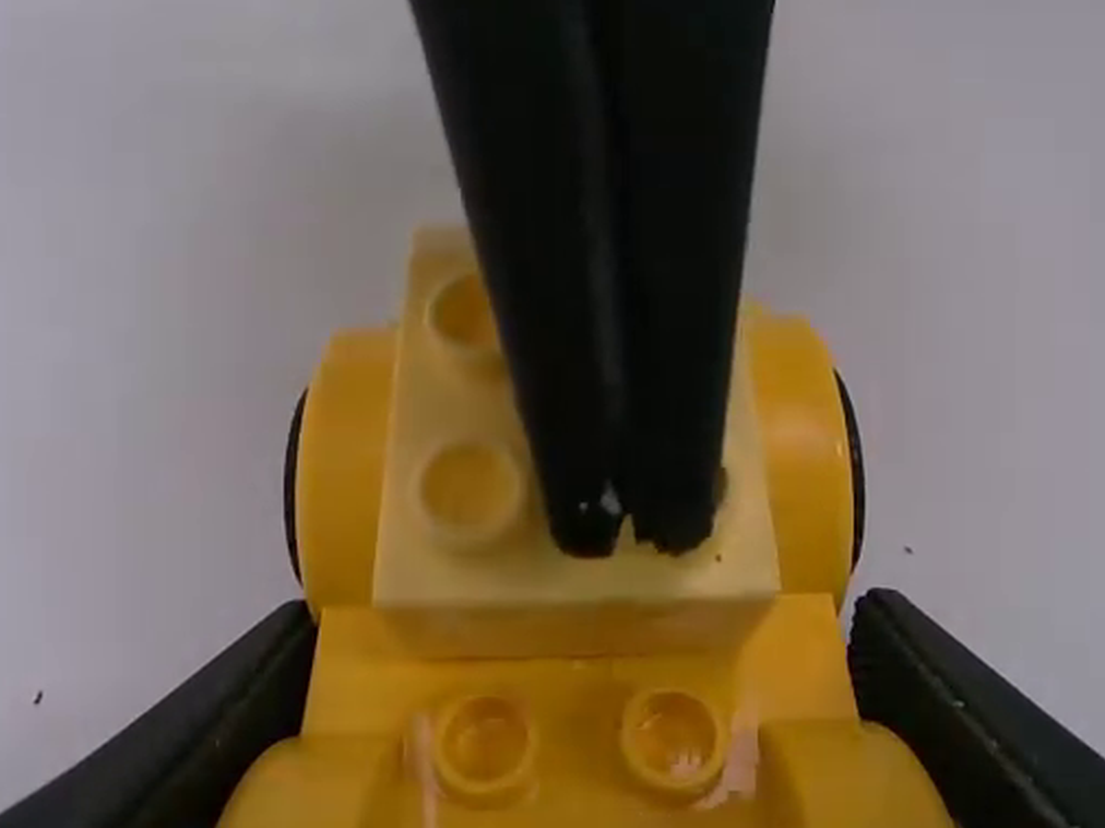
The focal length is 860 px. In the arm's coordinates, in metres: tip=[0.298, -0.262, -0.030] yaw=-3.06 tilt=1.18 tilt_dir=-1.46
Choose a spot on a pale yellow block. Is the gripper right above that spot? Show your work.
Pale yellow block: at (562, 625)
Going straight down, the gripper lands at: (588, 645)
Offset right in the image ≈ -0.001 m
Offset up in the image ≈ -0.009 m (as if seen from straight overhead; perspective puts the point's pixel above the landing spot)
Image right, in the arm's axes = (cos(yaw), sin(yaw)) = (cos(-3.06), sin(-3.06)) = (-0.997, -0.082)
Image up, in the arm's axes = (-sin(yaw), cos(yaw)) = (0.082, -0.997)
Move = offset right · image right + offset up · image up = -0.001 · (-0.997, -0.082) + (-0.009) · (0.082, -0.997) = (0.000, 0.009) m
Goal = tip + move = (0.298, -0.262) + (0.000, 0.009) = (0.298, -0.253) m
Length of the move = √(0.000² + 0.009²) = 0.009 m
Lined up (within 0.02 m)? 0.009 < 0.02, so yes
